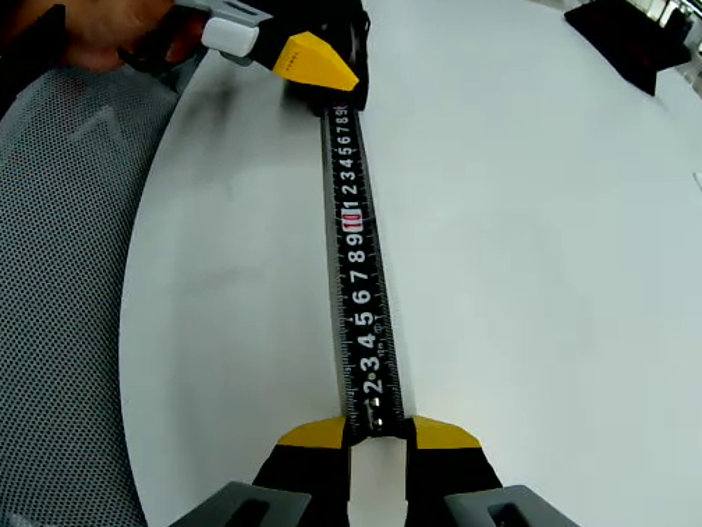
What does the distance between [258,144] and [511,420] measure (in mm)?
237

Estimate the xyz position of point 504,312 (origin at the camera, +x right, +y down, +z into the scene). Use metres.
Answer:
(0.079, 0.026, 0.136)

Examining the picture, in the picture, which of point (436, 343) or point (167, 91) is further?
point (167, 91)

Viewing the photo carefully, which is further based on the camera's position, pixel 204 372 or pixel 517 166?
pixel 517 166

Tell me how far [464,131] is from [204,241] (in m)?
0.19

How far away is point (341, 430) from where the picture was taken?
9.0 cm

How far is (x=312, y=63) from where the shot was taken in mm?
145

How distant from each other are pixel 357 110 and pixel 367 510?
0.24m

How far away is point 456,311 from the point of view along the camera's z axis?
14.0 cm

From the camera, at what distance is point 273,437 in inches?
4.98

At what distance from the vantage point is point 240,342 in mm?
146

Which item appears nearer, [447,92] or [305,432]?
[305,432]

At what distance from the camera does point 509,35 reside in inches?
9.17

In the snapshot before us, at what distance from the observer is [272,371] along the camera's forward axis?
139 mm

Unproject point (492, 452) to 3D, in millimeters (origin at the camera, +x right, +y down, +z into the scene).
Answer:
(67, 94, 111)

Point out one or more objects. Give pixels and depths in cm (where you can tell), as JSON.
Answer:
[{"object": "mesh chair", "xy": [43, 279]}, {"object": "case", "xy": [328, 34], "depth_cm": 15.1}]

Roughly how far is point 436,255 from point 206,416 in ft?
0.51

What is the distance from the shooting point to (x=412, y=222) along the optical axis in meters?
0.16
